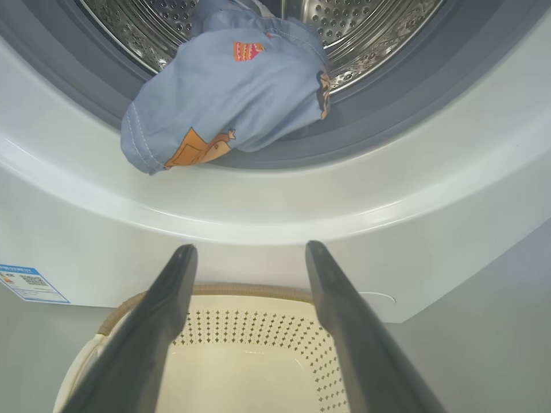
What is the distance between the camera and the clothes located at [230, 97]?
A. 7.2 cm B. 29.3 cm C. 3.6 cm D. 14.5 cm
D. 14.5 cm
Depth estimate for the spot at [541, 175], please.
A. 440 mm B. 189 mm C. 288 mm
B. 189 mm
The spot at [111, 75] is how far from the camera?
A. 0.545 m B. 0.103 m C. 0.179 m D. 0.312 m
C. 0.179 m
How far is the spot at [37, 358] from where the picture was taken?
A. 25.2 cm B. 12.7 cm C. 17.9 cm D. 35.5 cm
D. 35.5 cm
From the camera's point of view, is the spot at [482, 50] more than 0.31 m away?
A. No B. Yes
A. No
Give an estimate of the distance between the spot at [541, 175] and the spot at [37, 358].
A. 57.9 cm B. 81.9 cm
A. 57.9 cm
